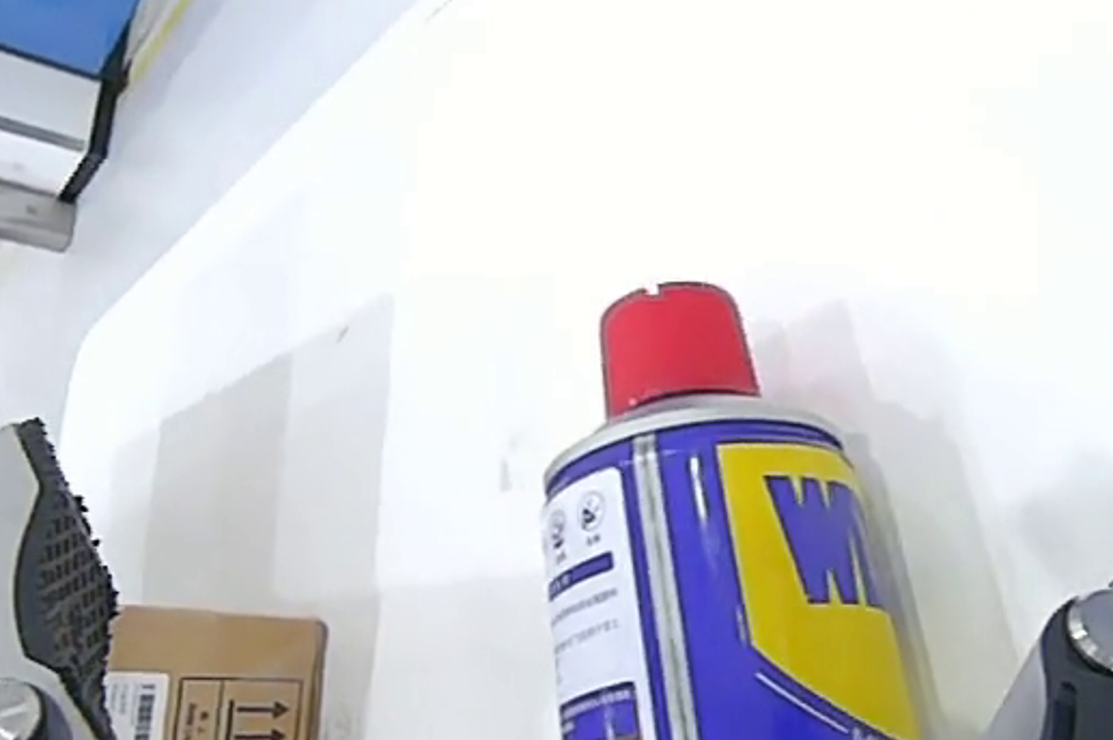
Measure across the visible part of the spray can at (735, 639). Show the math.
Real size ≈ 6.2 cm
Opposite edges: (555, 659), (901, 621)
Apparent size = √((901 - 555)² + (659 - 621)²) = 348 px
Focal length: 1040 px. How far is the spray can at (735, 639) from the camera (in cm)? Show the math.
Depth = focal length · real size / apparent size = 1040 · 6.2 / 348 = 18.5 cm
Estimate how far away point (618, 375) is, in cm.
21.2
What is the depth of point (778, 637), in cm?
17.1
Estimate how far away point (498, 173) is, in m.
0.376
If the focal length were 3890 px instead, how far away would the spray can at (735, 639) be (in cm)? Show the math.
Depth = focal length · real size / apparent size = 3890 · 6.2 / 348 = 69.3 cm
